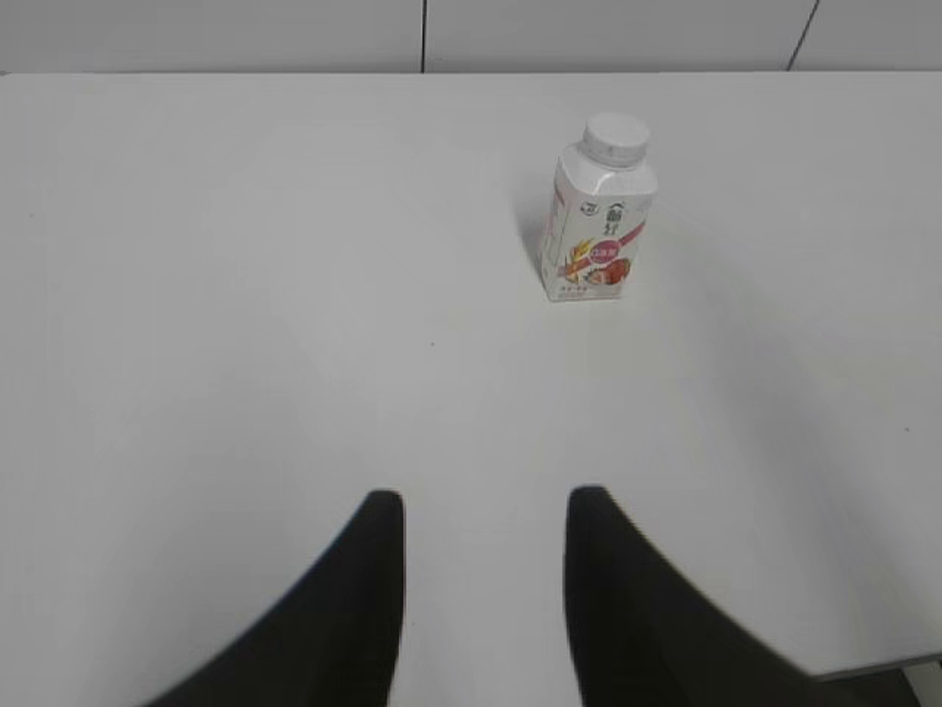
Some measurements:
Figure out the length of the yili changqing bottle.
(1) 8.3 cm
(2) 11.8 cm
Answer: 2
For a 3 cm opening, is the yili changqing bottle narrow enough?
(1) Yes
(2) No
Answer: 2
